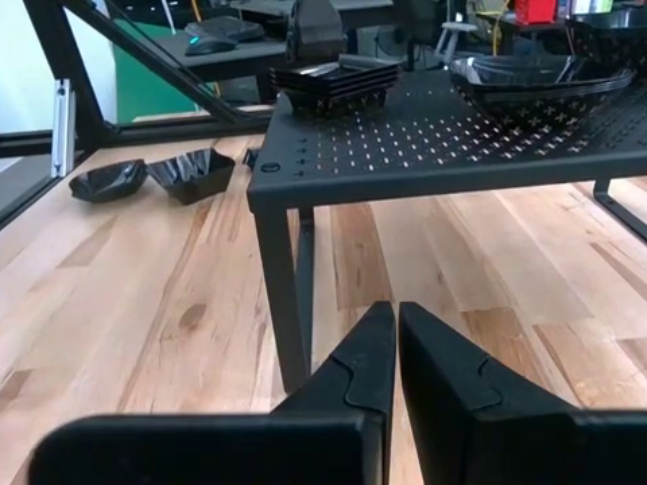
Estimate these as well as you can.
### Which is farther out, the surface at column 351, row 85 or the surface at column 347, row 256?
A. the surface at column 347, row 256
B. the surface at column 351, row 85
A

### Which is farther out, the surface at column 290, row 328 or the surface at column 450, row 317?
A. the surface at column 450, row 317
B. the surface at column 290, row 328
A

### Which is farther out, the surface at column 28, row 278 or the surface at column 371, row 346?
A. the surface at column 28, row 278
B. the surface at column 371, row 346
A

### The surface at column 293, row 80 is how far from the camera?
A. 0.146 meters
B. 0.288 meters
B

